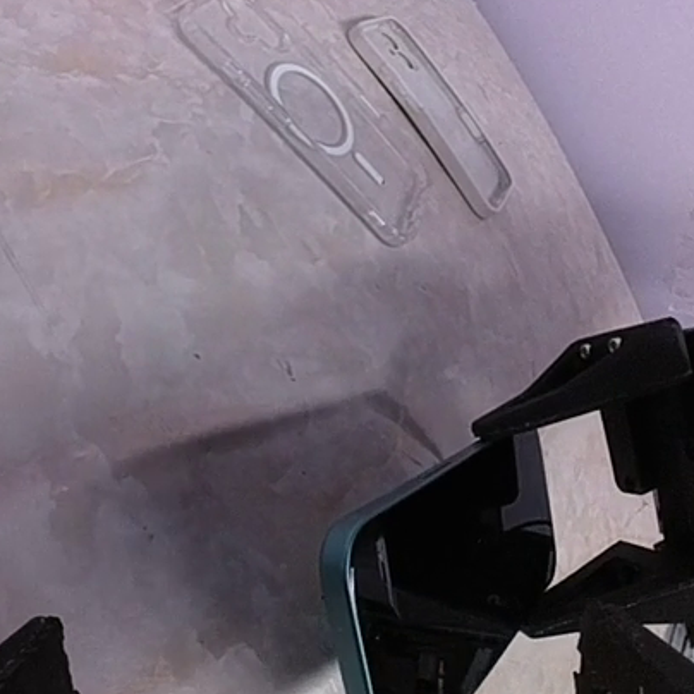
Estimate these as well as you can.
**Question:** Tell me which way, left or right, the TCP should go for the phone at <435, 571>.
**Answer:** Looks like right.

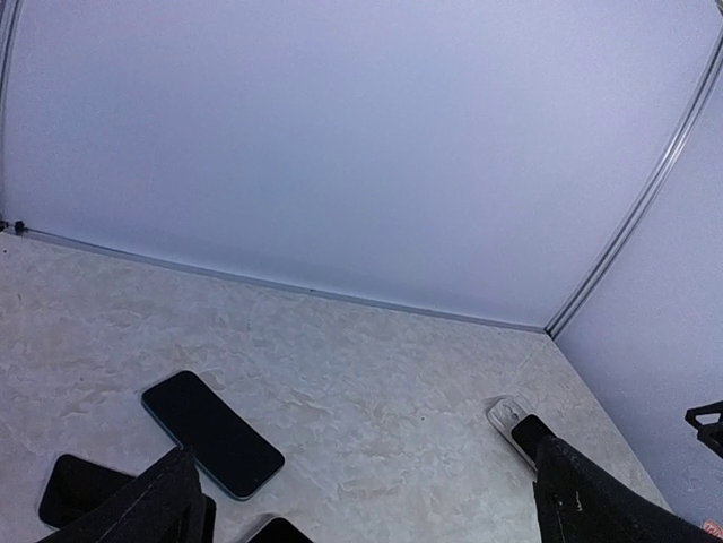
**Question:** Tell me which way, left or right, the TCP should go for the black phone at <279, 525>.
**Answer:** Looks like left.

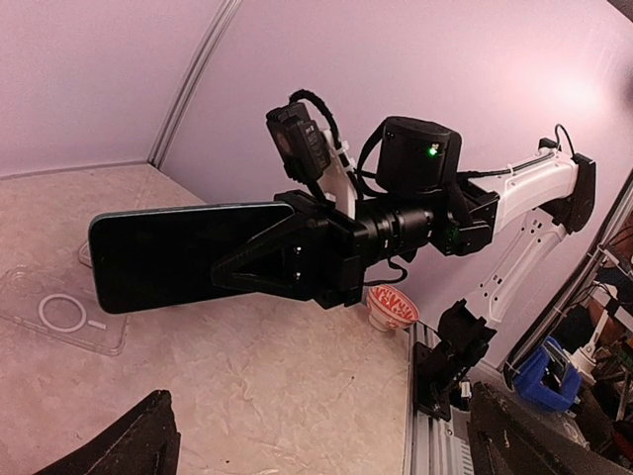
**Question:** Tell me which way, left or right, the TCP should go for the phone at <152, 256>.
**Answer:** Looks like left.

